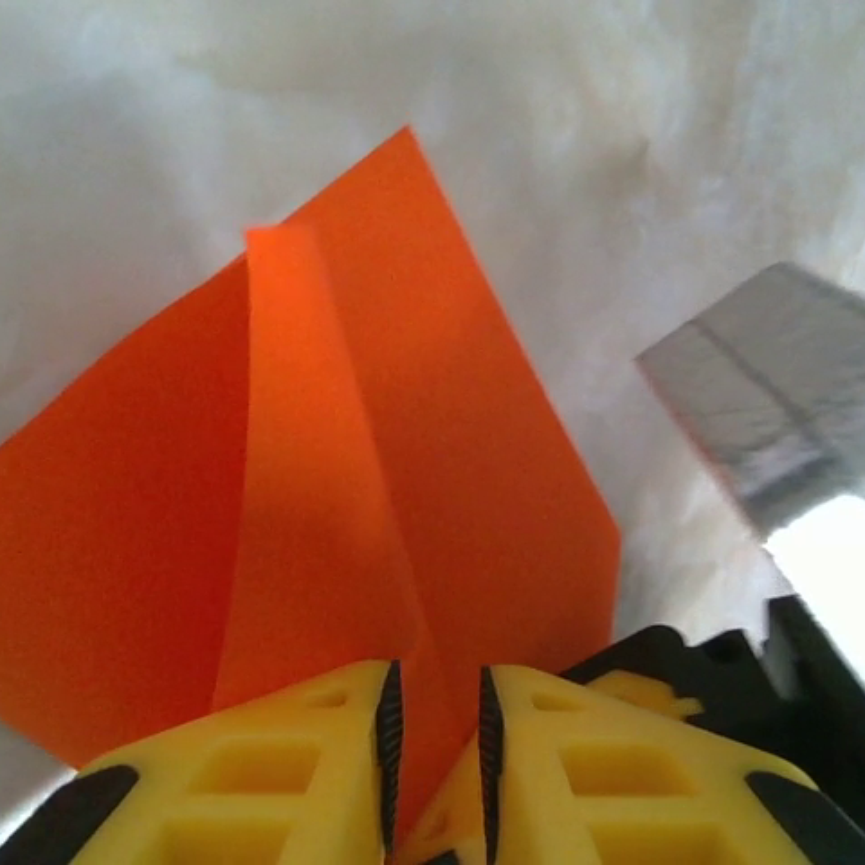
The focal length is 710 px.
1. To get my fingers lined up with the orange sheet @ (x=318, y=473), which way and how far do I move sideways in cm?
1.9 left
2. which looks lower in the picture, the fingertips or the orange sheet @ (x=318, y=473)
the fingertips
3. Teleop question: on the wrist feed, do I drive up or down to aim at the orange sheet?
up
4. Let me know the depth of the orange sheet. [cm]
10.9
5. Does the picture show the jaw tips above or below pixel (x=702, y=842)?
above
